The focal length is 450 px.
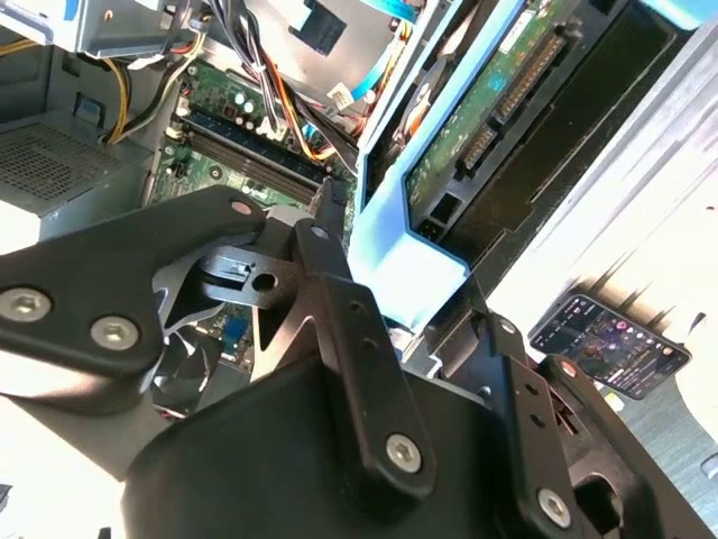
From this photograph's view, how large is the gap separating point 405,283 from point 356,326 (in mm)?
46

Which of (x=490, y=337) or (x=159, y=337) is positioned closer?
(x=159, y=337)

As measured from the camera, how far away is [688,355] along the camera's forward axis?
449 mm

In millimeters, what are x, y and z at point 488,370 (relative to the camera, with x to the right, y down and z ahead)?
(30, 23, 101)

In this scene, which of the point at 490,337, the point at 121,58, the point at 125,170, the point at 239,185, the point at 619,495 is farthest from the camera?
the point at 239,185

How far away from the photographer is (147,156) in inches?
15.49

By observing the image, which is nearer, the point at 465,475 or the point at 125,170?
the point at 465,475

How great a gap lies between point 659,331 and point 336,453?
0.50 metres

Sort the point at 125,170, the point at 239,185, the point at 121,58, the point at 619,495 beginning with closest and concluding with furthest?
the point at 619,495
the point at 121,58
the point at 125,170
the point at 239,185

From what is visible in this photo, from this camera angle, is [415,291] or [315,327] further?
[415,291]

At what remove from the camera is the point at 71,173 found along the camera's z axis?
0.32 m

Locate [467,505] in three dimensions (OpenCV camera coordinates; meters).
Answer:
(0.017, 0.037, 0.068)

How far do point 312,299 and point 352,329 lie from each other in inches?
0.57

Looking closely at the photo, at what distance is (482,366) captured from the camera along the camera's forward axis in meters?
0.10

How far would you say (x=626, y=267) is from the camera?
0.42m

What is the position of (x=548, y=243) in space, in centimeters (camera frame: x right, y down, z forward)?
(18.2, -2.3, 42.3)

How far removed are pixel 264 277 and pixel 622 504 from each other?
0.09 metres

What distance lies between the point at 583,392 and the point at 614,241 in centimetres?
36.5

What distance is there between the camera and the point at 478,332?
0.12m

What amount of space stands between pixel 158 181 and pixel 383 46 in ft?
0.75

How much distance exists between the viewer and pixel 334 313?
0.08 meters

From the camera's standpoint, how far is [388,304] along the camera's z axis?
130 mm

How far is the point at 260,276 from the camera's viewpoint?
110 millimetres
